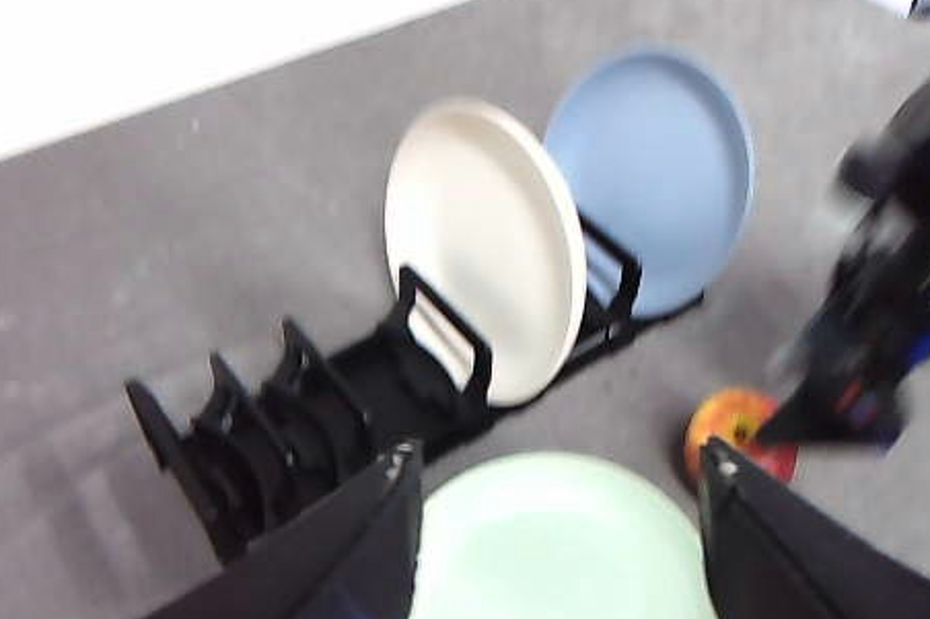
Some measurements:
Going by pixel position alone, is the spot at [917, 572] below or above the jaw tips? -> In the picture, the spot at [917, 572] is below the jaw tips.
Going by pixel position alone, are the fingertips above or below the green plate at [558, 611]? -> The fingertips appear above the green plate at [558, 611] in the picture.
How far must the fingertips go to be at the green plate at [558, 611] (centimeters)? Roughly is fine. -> My estimate: 45 centimeters.
